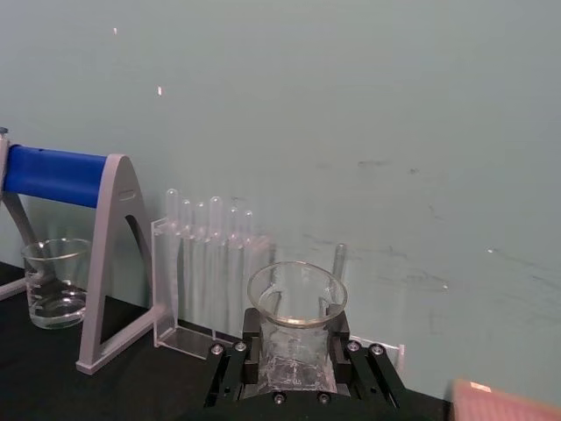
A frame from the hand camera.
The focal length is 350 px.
The surface at (x=280, y=67) sits 41.7cm from the camera.
The distance between the lens and the surface at (x=349, y=79) is 39.0cm.
The distance from the camera to the surface at (x=203, y=317) is 54.4cm.
From the lens, the surface at (x=175, y=86) is about 47.8cm away.
The surface at (x=280, y=149) and the surface at (x=386, y=86) differ in depth, and the closer of them is the surface at (x=386, y=86).
Between the surface at (x=280, y=67) and the surface at (x=351, y=315), the distance is 32.5cm.
The surface at (x=351, y=315) is at a depth of 45.1cm.
